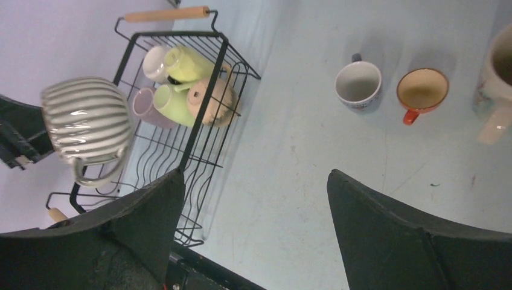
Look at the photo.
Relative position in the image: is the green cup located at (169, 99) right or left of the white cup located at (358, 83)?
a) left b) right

a) left

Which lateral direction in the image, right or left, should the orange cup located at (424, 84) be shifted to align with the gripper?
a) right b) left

b) left

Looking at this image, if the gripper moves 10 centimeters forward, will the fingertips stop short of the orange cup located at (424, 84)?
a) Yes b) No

a) Yes

